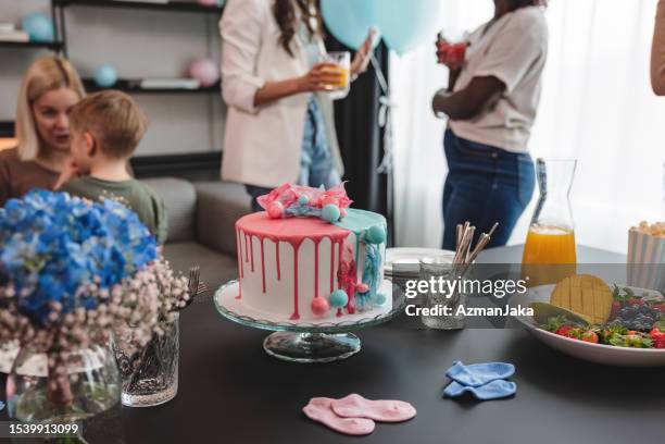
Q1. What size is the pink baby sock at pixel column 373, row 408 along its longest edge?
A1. around 0.1 m

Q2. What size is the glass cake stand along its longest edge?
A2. around 0.3 m

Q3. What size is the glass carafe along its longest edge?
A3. around 0.2 m

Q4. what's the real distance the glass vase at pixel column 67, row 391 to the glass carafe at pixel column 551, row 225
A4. around 0.9 m

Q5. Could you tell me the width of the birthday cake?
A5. around 0.2 m

